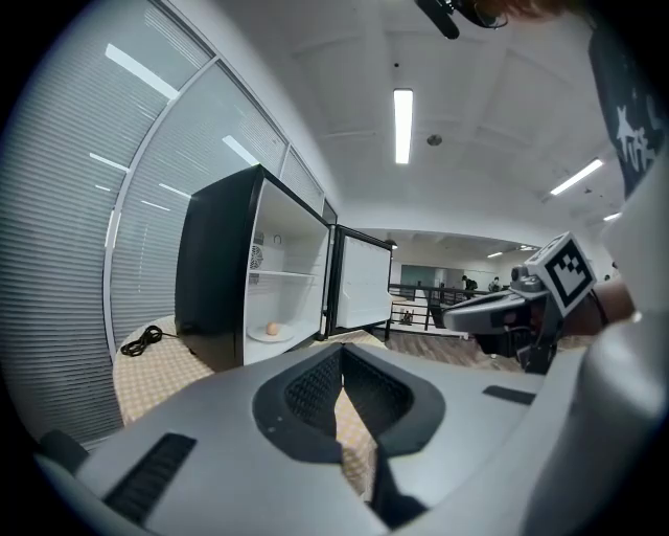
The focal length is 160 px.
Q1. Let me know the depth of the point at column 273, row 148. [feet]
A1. It's about 4.0 ft away.

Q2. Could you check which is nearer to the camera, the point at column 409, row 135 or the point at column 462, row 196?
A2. Looks like the point at column 409, row 135.

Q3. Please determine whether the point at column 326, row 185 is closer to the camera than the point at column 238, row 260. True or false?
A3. false

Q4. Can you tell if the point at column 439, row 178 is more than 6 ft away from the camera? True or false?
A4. true

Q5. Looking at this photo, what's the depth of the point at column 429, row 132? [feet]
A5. Around 5.2 ft.

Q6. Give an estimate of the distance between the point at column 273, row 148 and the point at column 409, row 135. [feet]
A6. Approximately 5.3 ft.

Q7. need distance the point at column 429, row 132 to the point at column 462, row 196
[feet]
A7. About 5.9 ft apart.

